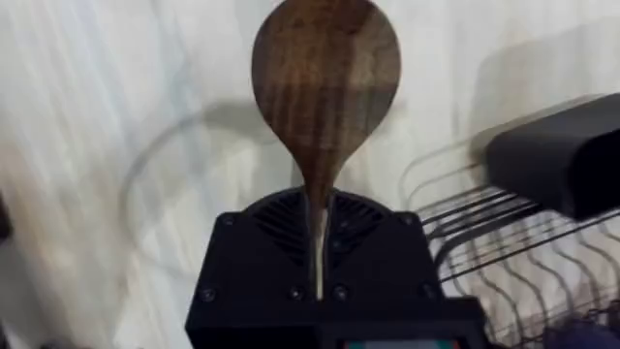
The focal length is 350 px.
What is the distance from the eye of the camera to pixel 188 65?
29.6 centimetres

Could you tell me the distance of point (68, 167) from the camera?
300 mm

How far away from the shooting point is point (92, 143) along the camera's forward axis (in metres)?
0.299

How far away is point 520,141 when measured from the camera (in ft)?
0.892

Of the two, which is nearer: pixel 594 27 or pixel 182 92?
pixel 182 92

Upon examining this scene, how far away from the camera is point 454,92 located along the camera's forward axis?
0.332 metres

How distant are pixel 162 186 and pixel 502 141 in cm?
29.5

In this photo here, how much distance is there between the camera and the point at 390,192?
34.5 centimetres

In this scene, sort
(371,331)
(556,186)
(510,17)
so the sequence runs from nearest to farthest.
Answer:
(371,331) < (556,186) < (510,17)

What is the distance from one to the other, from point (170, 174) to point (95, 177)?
6.3cm

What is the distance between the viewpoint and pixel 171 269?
1.085ft

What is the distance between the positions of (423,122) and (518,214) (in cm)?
14.5

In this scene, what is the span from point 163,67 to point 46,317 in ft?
0.827

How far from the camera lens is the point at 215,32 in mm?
294

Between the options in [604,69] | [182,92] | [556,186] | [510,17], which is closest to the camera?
[556,186]

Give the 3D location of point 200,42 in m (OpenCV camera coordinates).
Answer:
(-0.095, -0.105, 0.294)

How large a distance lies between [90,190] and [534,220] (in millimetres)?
433

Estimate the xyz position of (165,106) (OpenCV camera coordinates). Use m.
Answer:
(-0.127, -0.054, 0.301)

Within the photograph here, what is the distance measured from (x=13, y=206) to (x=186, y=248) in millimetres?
146

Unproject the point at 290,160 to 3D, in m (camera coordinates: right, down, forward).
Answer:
(-0.022, -0.008, 0.326)

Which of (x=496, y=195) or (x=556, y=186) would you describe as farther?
(x=496, y=195)

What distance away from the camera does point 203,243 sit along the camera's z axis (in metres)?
0.330
